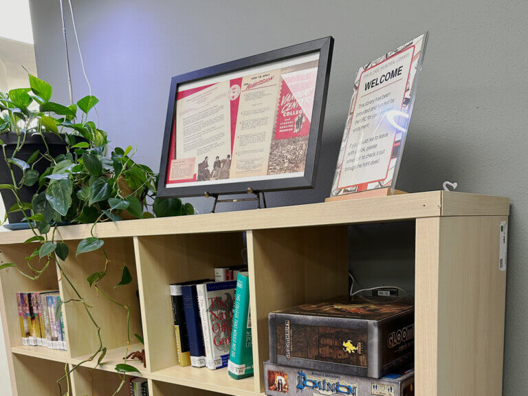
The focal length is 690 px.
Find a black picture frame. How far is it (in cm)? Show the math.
Location: (243, 65)
Edge pixels: (159, 196), (331, 62)
Size in pixels = sqrt((331 - 159)^2 + (196 - 62)^2) = 218 px
Physical size ≈ 47.6 cm
Distance = focal length * physical size / size in pixels = 690 * 47.6 / 218 = 150.7 cm
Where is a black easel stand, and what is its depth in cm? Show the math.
Location: (239, 199)
Edge pixels: (205, 197), (265, 198)
Size in pixels = sqrt((265 - 205)^2 + (198 - 197)^2) = 60 px
Physical size ≈ 13.4 cm
Distance = focal length * physical size / size in pixels = 690 * 13.4 / 60 = 154.1 cm
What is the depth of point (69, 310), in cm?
182.5
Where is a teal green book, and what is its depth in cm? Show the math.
Location: (241, 333)
Edge pixels: (240, 378), (243, 272)
Size in pixels = sqrt((243 - 240)^2 + (378 - 272)^2) = 106 px
Physical size ≈ 23.3 cm
Distance = focal length * physical size / size in pixels = 690 * 23.3 / 106 = 151.7 cm
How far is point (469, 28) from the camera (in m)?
1.536
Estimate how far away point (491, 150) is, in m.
1.514
